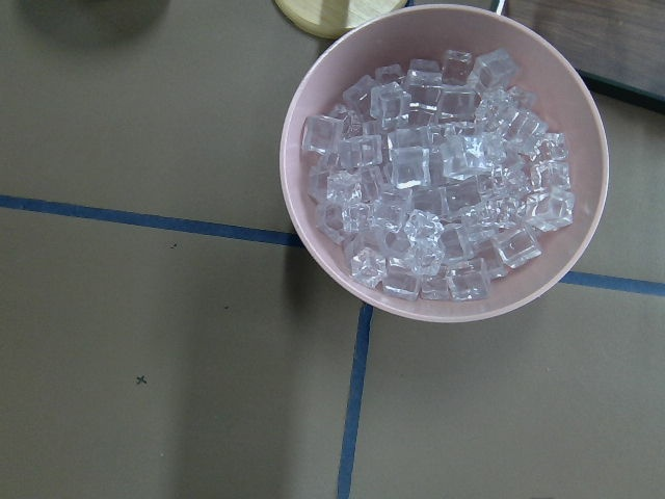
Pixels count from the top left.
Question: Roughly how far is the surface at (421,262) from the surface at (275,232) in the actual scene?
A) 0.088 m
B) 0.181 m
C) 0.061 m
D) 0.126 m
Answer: D

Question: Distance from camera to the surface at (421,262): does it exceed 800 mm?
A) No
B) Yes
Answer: A

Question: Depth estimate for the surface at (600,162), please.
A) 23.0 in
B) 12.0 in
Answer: B

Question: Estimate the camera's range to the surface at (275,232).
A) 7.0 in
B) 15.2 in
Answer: B

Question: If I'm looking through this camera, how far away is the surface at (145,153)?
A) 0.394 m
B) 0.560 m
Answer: A

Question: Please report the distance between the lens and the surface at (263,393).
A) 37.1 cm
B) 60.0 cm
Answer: A

